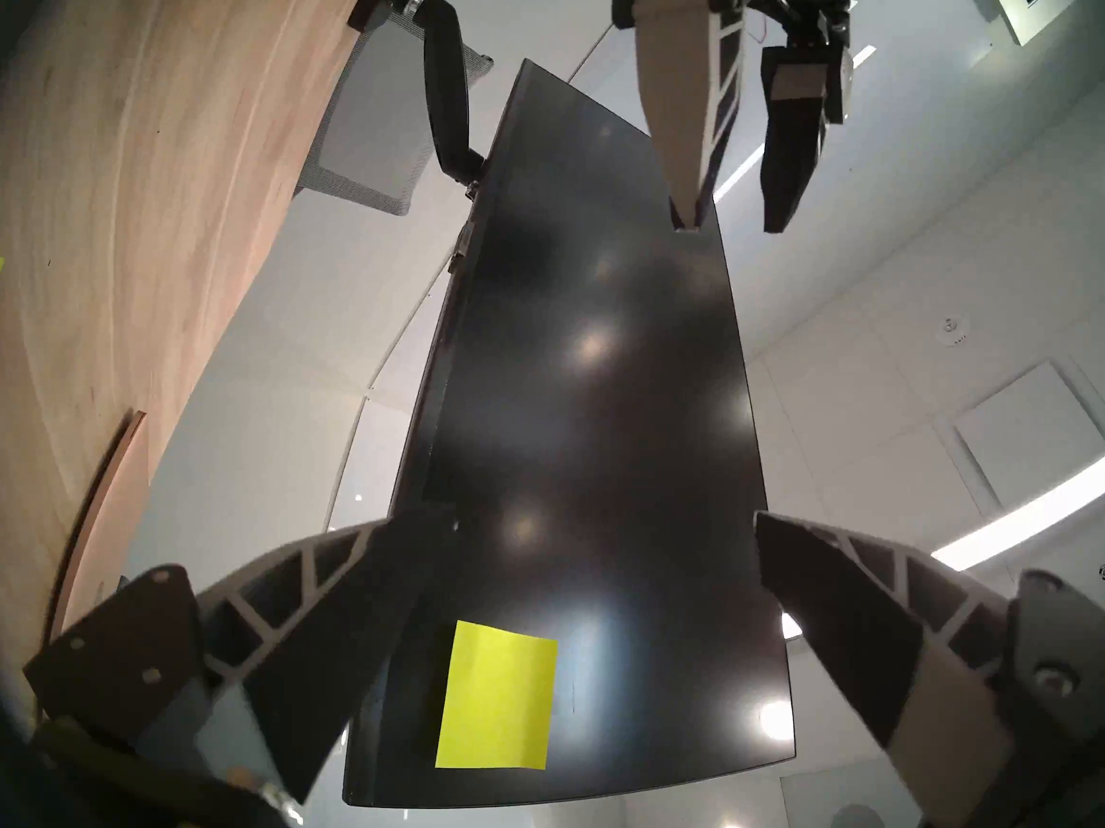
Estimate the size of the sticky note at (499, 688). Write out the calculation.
Real span ≈ 7.6 cm
Endpoints: (490, 767), (507, 631)
Span in the image = √((507 − 490)² + (767 − 631)²) = 137 px
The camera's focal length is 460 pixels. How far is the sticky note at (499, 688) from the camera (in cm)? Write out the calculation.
Distance from the camera = focal length × real span / span in the image = 460 × 7.6 / 137 = 25.5 cm
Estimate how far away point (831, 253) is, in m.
2.336
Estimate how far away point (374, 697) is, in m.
0.221
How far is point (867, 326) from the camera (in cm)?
233.6
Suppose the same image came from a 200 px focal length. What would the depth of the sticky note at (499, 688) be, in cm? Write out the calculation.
Distance from the camera = focal length × real span / span in the image = 200 × 7.6 / 137 = 11.1 cm
